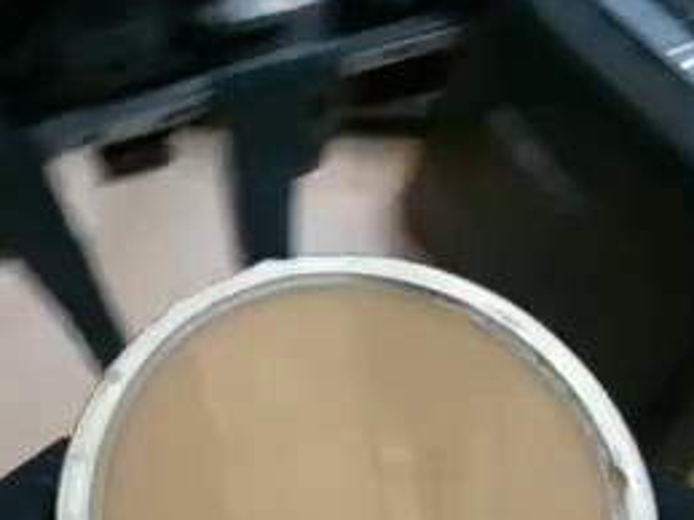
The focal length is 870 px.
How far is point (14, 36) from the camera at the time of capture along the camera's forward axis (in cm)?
18.6

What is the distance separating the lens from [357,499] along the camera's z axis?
86 millimetres

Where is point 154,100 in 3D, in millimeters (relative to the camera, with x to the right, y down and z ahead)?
(-45, -37, 202)

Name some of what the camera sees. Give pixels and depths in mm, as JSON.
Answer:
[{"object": "lid", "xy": [363, 515], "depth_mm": 85}]

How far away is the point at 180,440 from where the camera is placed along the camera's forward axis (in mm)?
86

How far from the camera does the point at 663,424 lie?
36.0 centimetres

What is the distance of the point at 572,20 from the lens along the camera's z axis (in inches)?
15.69

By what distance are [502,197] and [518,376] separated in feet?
1.112

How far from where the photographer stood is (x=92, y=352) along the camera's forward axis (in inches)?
7.34

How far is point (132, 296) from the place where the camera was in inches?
17.40

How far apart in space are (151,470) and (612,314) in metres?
0.311

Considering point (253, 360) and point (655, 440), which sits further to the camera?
point (655, 440)

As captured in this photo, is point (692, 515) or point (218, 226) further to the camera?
point (218, 226)

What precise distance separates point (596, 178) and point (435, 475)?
11.83 inches

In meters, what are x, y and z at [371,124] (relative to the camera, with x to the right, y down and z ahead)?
(0.014, -0.088, 0.584)

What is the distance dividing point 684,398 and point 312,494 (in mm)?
301

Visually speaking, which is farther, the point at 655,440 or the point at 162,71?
the point at 655,440

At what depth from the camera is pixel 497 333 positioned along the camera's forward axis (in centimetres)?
9.6
